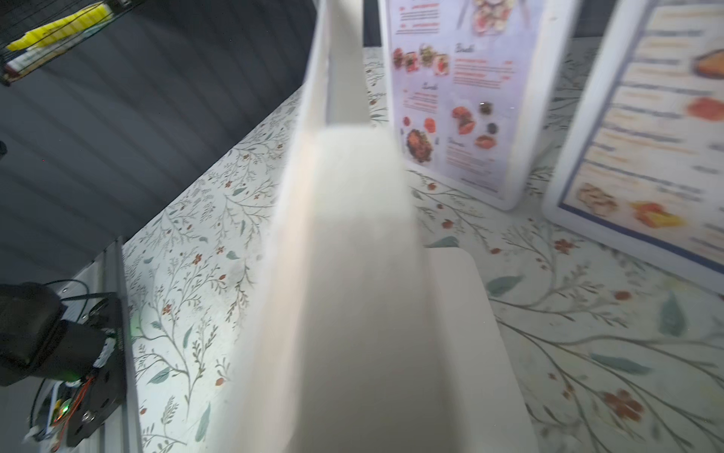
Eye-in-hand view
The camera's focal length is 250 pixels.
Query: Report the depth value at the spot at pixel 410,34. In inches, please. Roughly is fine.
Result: I'd say 9 inches.
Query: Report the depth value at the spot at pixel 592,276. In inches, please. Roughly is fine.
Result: I'd say 8 inches.
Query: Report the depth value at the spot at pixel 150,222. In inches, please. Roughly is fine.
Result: I'd say 21 inches.
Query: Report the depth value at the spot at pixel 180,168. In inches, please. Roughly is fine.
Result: I'd say 23 inches.
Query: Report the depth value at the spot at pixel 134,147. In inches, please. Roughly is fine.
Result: I'd say 21 inches.
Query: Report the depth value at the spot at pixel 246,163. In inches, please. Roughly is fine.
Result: I'd say 21 inches.
